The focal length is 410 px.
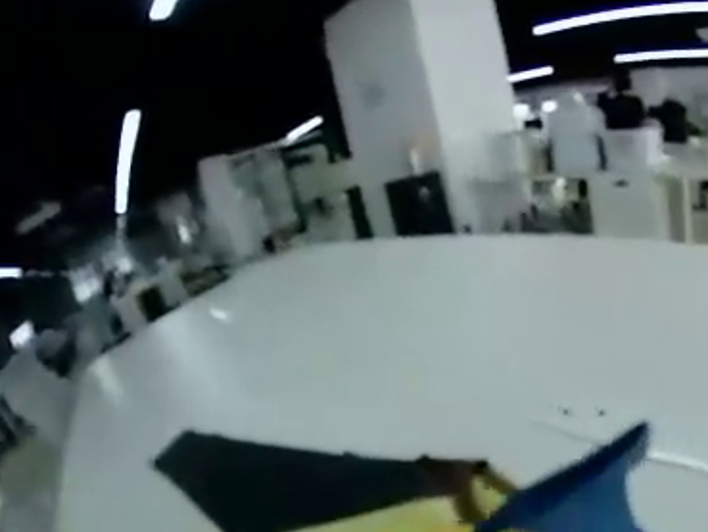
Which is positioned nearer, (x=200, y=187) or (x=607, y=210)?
(x=607, y=210)

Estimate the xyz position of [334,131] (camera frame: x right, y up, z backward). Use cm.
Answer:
(-22.4, 118.1, -344.3)

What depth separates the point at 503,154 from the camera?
2.43 metres

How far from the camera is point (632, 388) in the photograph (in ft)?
1.04

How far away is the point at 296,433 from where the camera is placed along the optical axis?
0.46 metres

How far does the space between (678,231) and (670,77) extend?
13.172ft

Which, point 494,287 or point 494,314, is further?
point 494,287

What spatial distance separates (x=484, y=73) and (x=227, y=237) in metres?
4.13

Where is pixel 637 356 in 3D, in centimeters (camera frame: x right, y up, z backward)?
(31.9, -9.5, -36.5)

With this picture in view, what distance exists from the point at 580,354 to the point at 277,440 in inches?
15.19

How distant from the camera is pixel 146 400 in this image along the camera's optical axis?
0.75 meters

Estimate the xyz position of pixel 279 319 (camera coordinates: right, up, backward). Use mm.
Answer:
(-179, -119, -935)

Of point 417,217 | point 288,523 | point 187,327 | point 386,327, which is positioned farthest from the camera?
point 417,217

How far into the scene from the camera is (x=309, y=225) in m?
5.99

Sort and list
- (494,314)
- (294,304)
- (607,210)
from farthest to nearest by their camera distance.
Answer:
1. (607,210)
2. (294,304)
3. (494,314)

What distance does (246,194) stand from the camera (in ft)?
19.29

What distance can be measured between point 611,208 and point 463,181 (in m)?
1.09

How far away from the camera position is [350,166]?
3.42 metres

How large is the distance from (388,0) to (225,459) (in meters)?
3.08

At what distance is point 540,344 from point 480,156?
262.0cm

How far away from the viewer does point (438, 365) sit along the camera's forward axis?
0.50 m

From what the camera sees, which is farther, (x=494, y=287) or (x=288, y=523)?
(x=494, y=287)

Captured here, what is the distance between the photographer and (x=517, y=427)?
33.8 centimetres
